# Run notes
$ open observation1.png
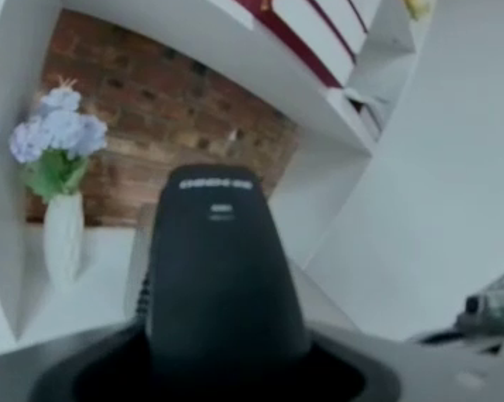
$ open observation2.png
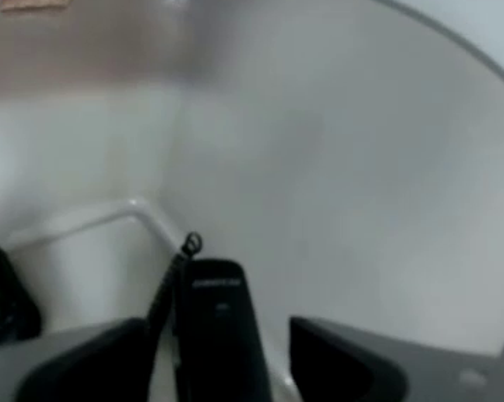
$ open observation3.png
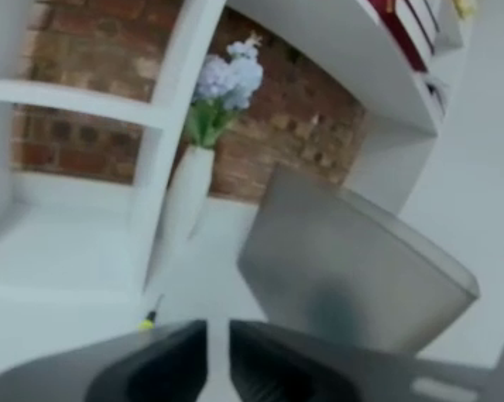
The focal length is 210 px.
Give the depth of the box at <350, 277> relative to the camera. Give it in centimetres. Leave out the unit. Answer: 23.0
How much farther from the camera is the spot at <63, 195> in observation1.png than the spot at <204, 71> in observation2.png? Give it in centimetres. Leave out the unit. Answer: 12.1
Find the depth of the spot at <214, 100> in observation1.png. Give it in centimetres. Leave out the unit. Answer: 52.0
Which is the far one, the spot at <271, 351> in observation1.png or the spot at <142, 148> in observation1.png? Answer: spot at <142, 148> in observation1.png
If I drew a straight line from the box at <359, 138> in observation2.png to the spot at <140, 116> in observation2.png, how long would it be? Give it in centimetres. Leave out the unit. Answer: 17.4
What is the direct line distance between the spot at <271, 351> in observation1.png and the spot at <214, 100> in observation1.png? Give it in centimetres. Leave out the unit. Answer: 55.9
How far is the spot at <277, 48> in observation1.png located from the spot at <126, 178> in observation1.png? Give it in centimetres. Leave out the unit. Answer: 43.9
